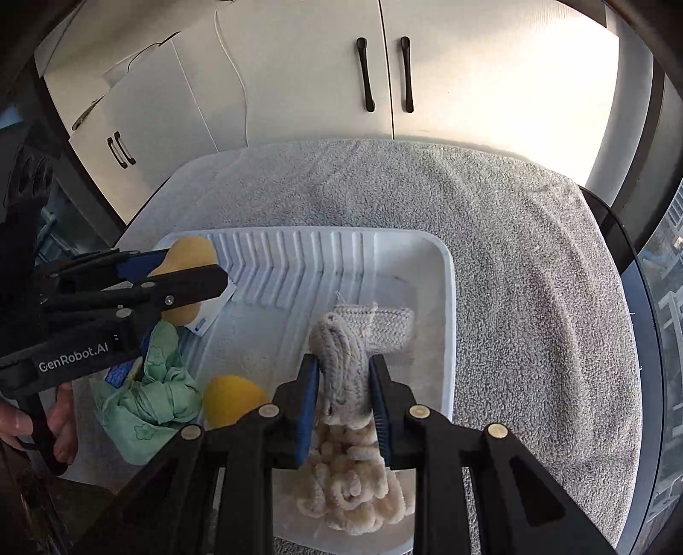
Question: So is the rolled grey knitted cloth near column 341, row 358 further from the camera than 0.23 metres, would you say?
Answer: No

Question: Say whether the point at column 565, row 275 is located less than 0.081 metres from the camera that shot this.
Answer: No

Question: Distance of the point at column 422, row 118 from the lens? No need to be exact.
Answer: 0.32 metres

Question: what is distance of the whole yellow ball near column 231, row 399 to the camera
No need to be exact.
Answer: 0.12 metres

Question: Judging from the image, how far is the point at column 260, row 250 from the point at column 367, row 363? No need to be exact.
Answer: 0.14 metres

